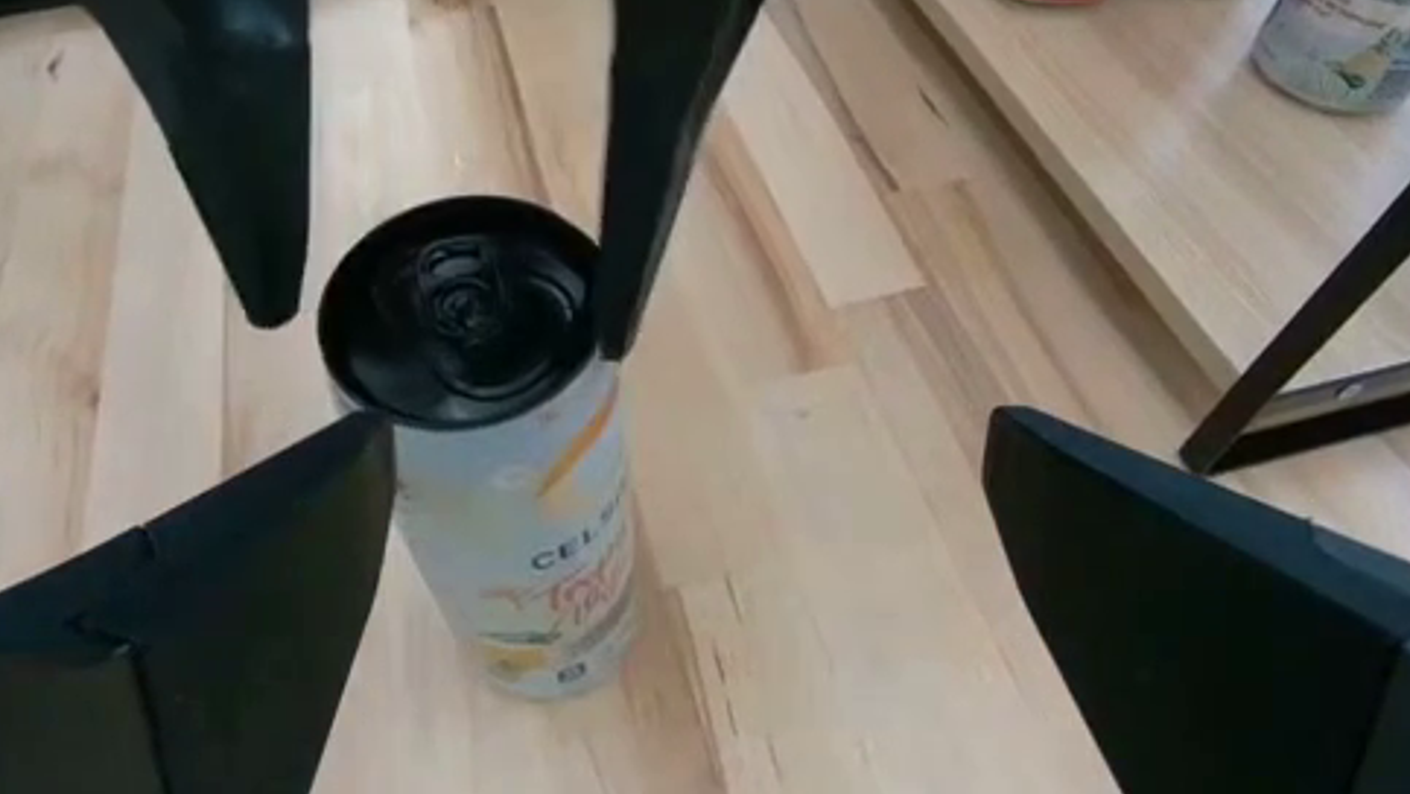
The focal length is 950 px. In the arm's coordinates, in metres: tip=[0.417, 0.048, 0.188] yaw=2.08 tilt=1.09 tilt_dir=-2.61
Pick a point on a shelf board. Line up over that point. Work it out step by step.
Shelf board: at (1224, 185)
Going straight down, the gripper lands: below the picture
Error right in the picture ≈ 0.206 m
Error up in the picture ≈ 0.193 m
Picture right, in the arm's axes = (cos(yaw), sin(yaw)) = (cos(2.08), sin(2.08)) = (-0.487, 0.873)
Picture up, in the arm's axes = (-sin(yaw), cos(yaw)) = (-0.873, -0.487)
Move = error right × picture right + error up × picture up = 0.206 × (-0.487, 0.873) + 0.193 × (-0.873, -0.487) = (-0.269, 0.086) m
New position = tip + move = (0.417, 0.048) + (-0.269, 0.086) = (0.148, 0.134) m
Length of the move = √((-0.269)² + 0.086²) = 0.282 m
Already lined up (within 0.02 m)? 0.282 ≥ 0.02, so no
